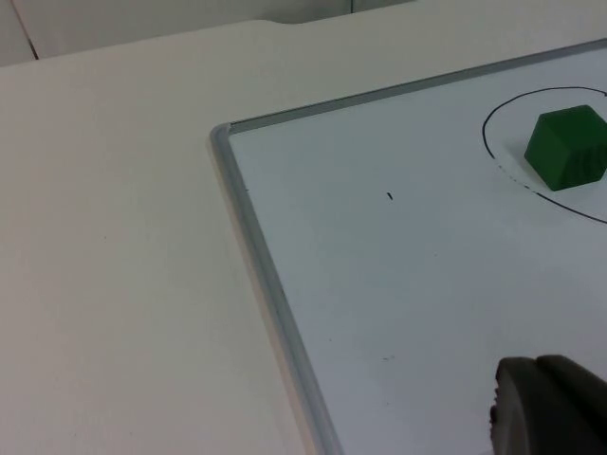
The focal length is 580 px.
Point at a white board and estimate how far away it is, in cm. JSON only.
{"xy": [427, 267], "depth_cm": 46.8}
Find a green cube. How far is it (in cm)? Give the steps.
Position in the image: (565, 152)
Edges: (559, 111), (575, 186)
Apparent size = sqrt((575 - 559)**2 + (186 - 111)**2) = 77 px
Actual size ~ 6.7 cm
Distance from the camera = focal length * actual size / apparent size = 580 * 6.7 / 77 = 50.5 cm
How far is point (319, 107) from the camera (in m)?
0.608
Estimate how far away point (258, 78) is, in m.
0.651
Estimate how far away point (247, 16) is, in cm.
74.9
